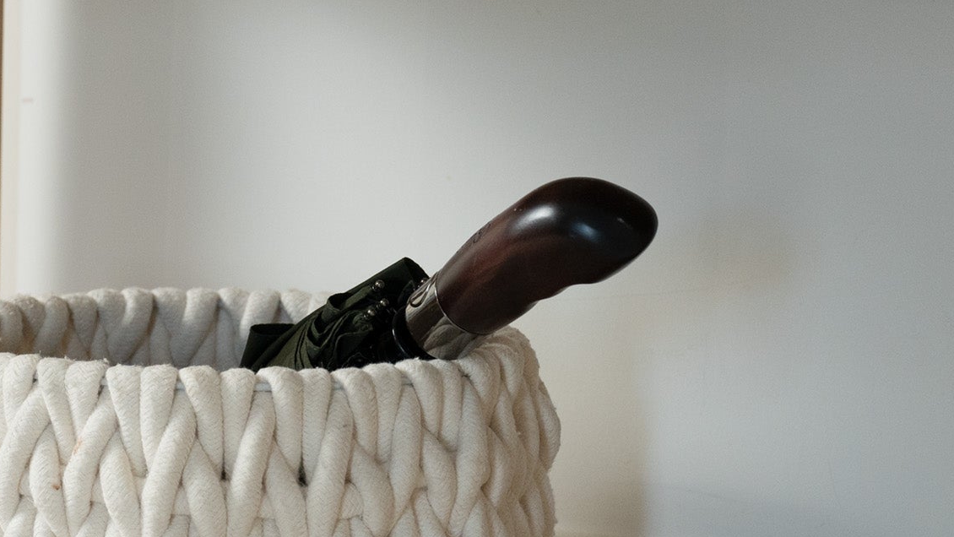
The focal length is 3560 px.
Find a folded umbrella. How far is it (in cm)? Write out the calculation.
Position in the image: (469, 282)
Opposite edges: (248, 368), (649, 206)
Span in the image = √((649 − 248)² + (368 − 206)²) = 432 px
Real span ≈ 18.8 cm
Distance = focal length × real span / span in the image = 3560 × 18.8 / 432 = 154.9 cm
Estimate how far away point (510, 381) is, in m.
1.571
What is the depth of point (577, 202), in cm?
150.9
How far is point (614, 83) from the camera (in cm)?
182.8
